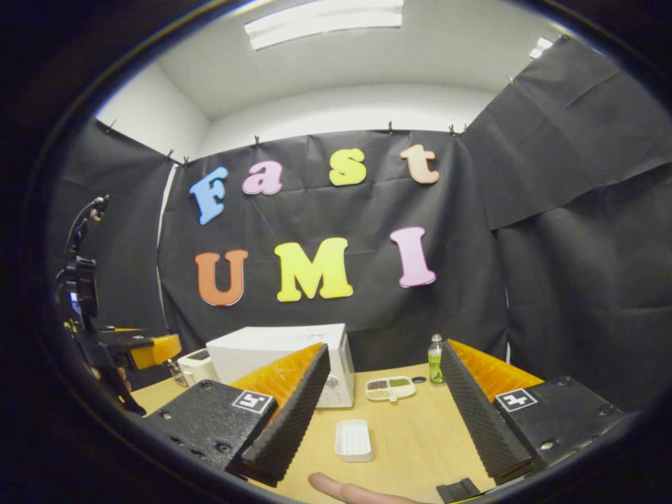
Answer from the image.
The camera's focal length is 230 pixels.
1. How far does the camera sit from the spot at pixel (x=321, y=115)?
Roughly 58.2 in from the viewpoint.
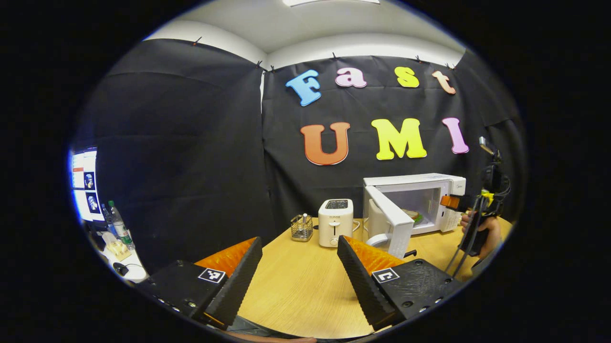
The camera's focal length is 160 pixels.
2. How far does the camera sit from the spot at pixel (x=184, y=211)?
Roughly 20.7 in from the viewpoint.
